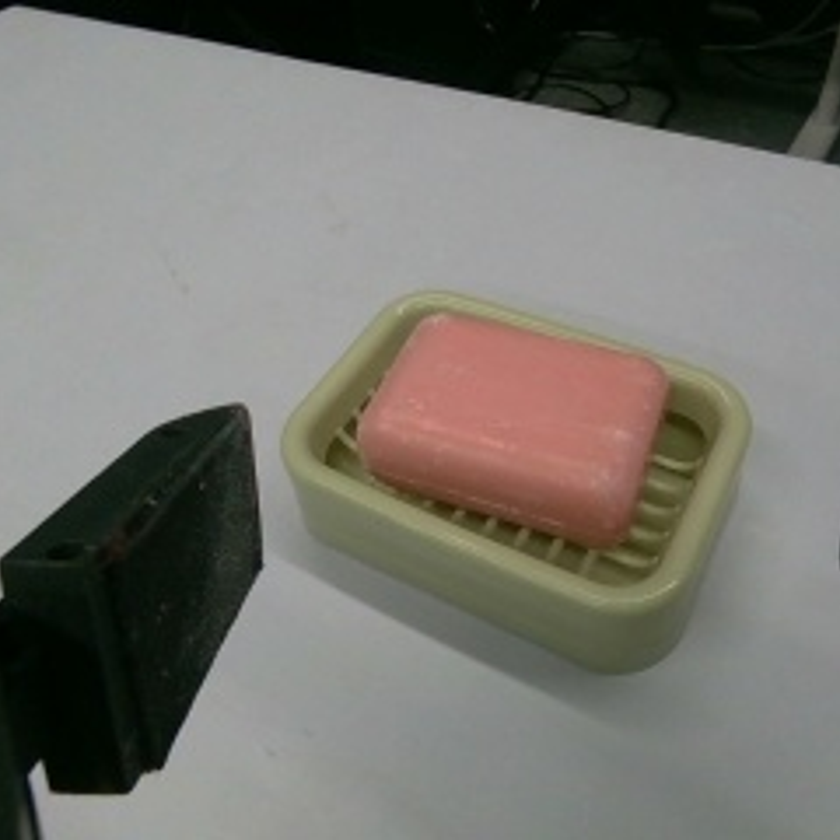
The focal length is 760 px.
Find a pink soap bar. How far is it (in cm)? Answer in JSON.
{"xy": [512, 411], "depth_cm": 20.1}
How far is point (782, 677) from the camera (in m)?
0.197
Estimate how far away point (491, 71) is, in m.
1.798
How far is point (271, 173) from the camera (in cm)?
36.7
